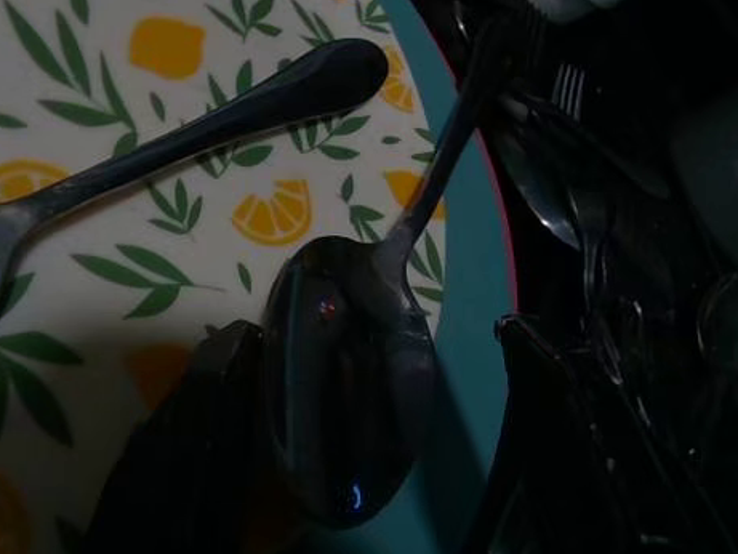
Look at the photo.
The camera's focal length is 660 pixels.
What depth does the camera see the black-handled spatula at (x=143, y=162) at (cm)?
Estimated at 12.0 cm.
Give the depth of the metal spoon at (x=344, y=402) relative to the camera. I need it in cm.
The camera is 10.8 cm from the metal spoon at (x=344, y=402).
Pick the farther one: pixel (x=633, y=194) or pixel (x=157, y=136).
That's pixel (x=633, y=194).
